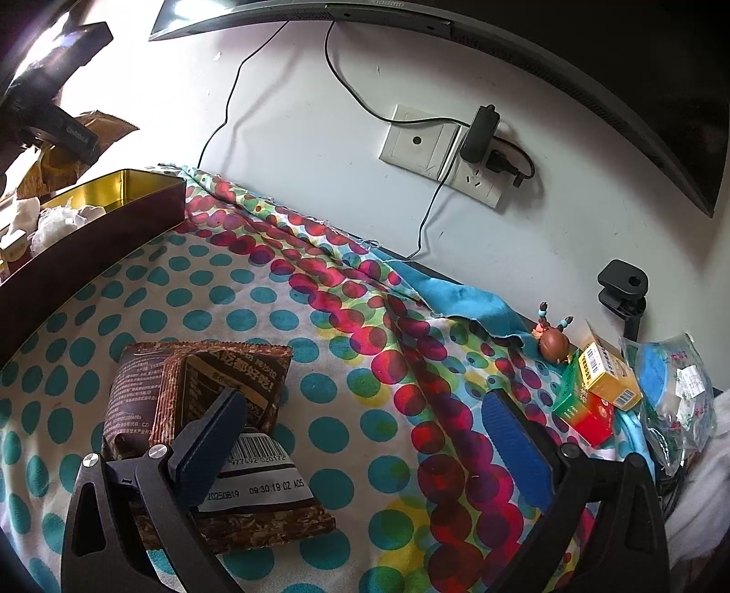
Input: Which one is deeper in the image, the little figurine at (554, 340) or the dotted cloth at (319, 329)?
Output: the little figurine
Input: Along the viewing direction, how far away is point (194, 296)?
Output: ~20.4 cm
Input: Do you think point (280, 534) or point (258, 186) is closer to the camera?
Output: point (280, 534)
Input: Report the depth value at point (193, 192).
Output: ~33.5 cm
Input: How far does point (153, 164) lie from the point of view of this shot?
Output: ~45.5 cm
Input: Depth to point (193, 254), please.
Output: ~24.7 cm
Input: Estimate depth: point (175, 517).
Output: ~3.9 cm
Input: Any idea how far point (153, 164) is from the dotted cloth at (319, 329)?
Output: ~62.8 cm
